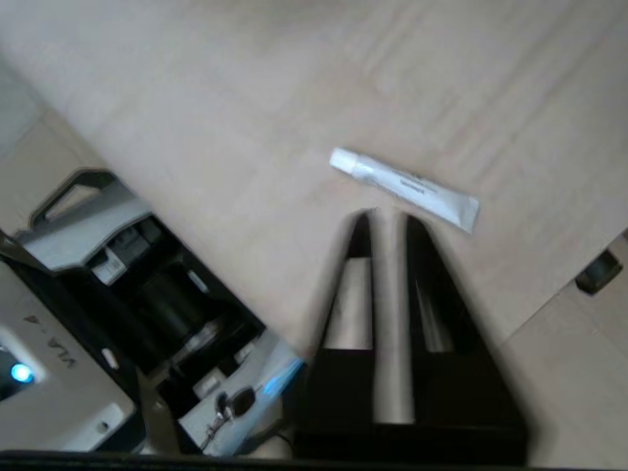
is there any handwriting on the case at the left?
yes, there's some dark handwriting on its pale surface.
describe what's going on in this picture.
a black two-fingered gripper is pointing over a pale, wood-look surface with a small squeeze tube lying on it. off to the left there's an open case or machine with a dark interior full of assorted parts. a small dark object sits near the right edge.
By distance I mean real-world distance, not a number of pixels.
How far is point <21, 57> located from point <8, 252>? Spell it out.
Twenty-eight centimetres
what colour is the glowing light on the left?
it's a bright light blue.
Report the depth value at the tube at <406, 188>. Spell it out.
Twenty centimetres
